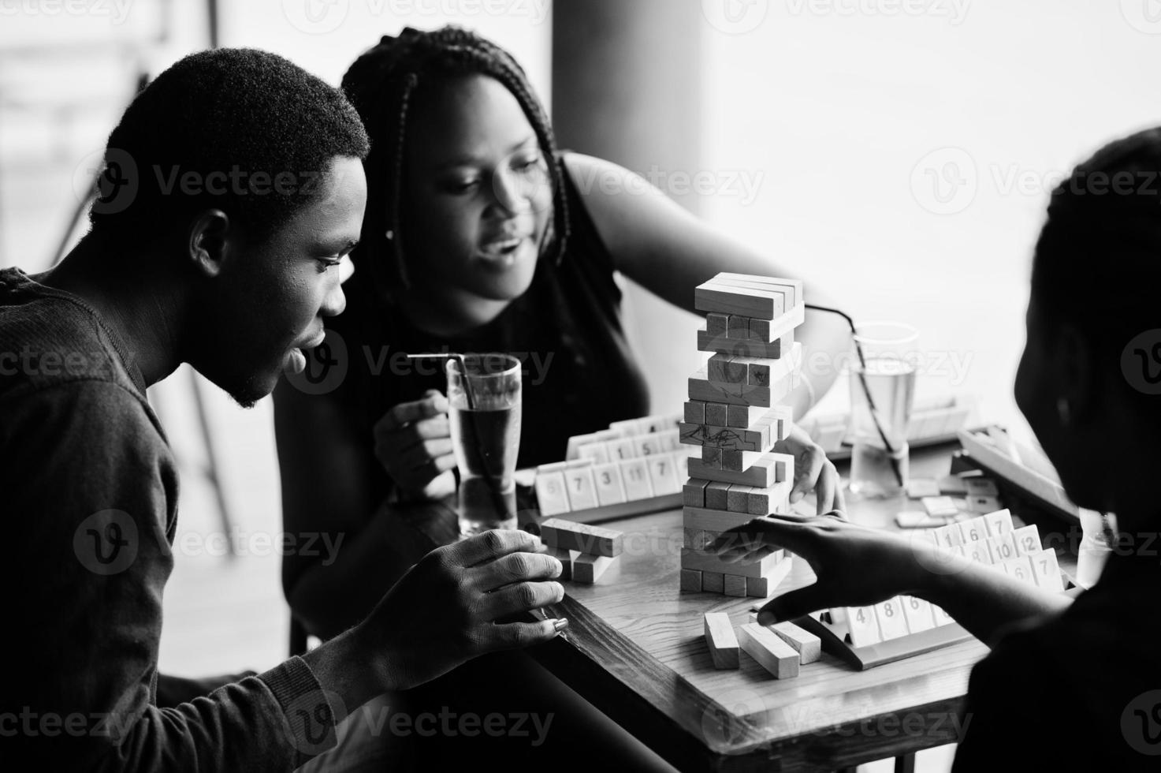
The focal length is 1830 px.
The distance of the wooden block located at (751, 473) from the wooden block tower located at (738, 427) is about 0.04 metres.
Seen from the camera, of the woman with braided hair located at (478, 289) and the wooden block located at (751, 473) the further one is the woman with braided hair.
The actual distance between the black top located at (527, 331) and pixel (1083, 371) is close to 0.79 metres.
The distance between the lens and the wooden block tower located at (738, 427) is 1.36 metres.
